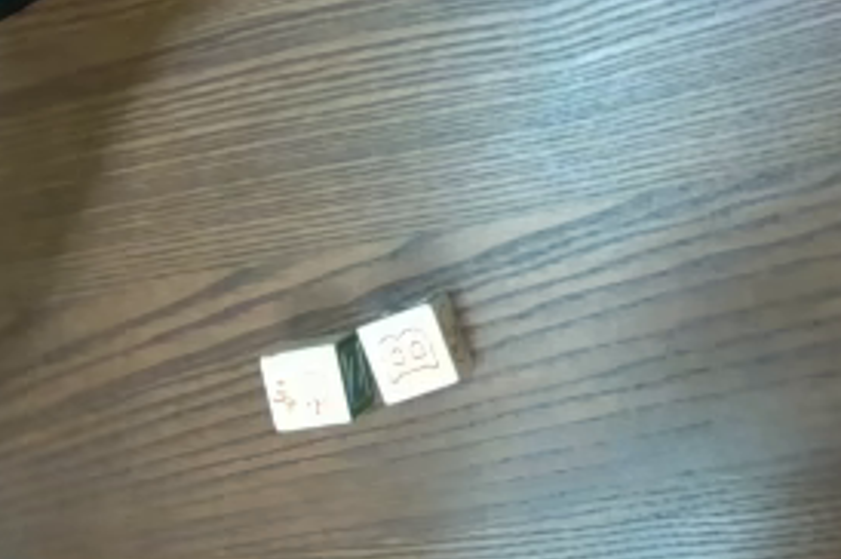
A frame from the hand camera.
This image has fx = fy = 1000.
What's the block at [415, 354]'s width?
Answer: roughly 3.3 centimetres
